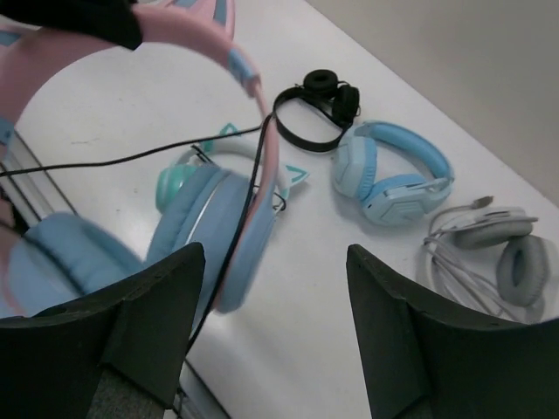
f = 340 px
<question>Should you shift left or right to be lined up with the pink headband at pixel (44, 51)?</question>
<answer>Left, that's it.</answer>
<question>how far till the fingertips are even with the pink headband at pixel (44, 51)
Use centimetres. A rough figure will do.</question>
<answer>11 cm along the approach axis.</answer>
